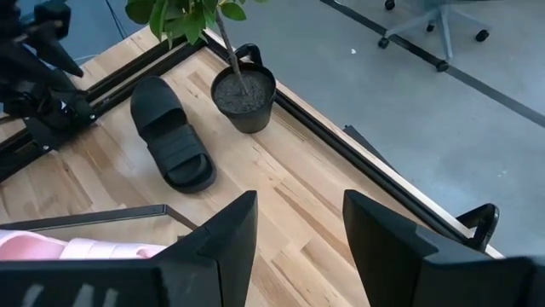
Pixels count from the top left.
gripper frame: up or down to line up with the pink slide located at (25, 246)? down
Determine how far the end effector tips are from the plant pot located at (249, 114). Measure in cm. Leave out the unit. 40.2
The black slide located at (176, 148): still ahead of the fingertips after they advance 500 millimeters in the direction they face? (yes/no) No
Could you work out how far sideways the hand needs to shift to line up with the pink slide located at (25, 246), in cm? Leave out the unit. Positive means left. 26.8
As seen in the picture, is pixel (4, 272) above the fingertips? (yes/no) No
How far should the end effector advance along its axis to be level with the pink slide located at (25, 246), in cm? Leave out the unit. 13.2
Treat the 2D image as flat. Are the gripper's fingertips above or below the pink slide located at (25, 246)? Above
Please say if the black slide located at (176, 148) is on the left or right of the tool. left
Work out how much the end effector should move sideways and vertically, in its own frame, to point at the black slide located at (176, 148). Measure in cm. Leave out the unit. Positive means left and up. [19.7, -11.4]
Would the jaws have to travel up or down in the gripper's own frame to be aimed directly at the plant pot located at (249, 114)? down
